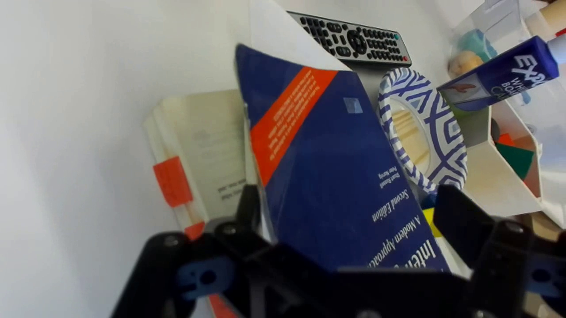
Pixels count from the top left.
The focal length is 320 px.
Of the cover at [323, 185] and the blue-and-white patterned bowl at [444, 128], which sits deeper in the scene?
The blue-and-white patterned bowl
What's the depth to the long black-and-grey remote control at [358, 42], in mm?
Approximately 352 mm
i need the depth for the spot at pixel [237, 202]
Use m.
Approximately 0.178 m
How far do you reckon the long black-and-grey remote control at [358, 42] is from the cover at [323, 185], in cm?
Approximately 21.1 cm
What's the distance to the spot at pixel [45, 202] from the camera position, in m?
Approximately 0.168 m
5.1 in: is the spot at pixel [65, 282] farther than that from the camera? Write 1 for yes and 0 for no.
1
